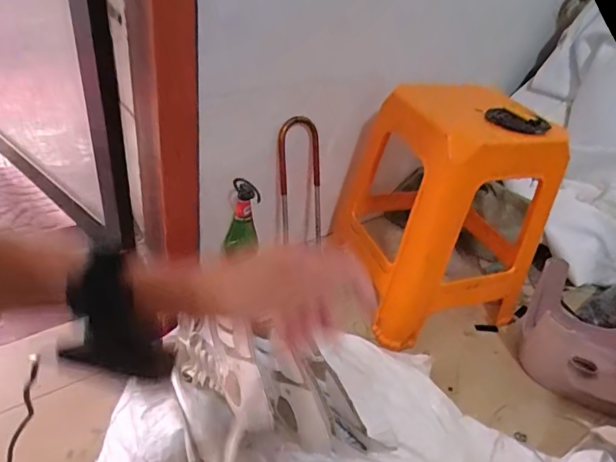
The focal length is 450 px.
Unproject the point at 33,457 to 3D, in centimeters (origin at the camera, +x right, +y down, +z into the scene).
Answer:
(-42.7, 35.1, 69.7)

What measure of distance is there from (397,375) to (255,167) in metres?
0.641

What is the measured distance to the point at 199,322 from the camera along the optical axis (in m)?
0.662

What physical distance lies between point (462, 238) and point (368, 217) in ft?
0.893

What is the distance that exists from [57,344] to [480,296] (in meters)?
0.829

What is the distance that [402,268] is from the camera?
0.897m

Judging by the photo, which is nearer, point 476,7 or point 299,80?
point 299,80

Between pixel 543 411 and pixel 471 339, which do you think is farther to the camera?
pixel 471 339

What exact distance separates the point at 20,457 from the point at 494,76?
1.719 metres

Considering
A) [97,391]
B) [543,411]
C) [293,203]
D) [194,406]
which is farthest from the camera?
[293,203]

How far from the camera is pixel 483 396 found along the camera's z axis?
0.906 meters

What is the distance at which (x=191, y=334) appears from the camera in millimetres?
653

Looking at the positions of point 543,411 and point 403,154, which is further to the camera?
point 403,154

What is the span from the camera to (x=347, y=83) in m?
1.146

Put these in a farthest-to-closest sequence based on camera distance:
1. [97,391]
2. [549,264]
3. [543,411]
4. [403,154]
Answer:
[403,154], [549,264], [543,411], [97,391]

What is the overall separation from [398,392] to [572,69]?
110.6cm

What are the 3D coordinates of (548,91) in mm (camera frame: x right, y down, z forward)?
(724, -421, 1354)

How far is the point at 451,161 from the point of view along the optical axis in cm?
79.6

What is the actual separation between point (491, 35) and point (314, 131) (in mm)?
843

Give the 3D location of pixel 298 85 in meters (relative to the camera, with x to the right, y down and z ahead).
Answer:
(-0.021, -0.314, 0.967)

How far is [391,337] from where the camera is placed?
0.935 meters

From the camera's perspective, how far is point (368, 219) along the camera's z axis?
1.313 m

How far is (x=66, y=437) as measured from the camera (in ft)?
2.345
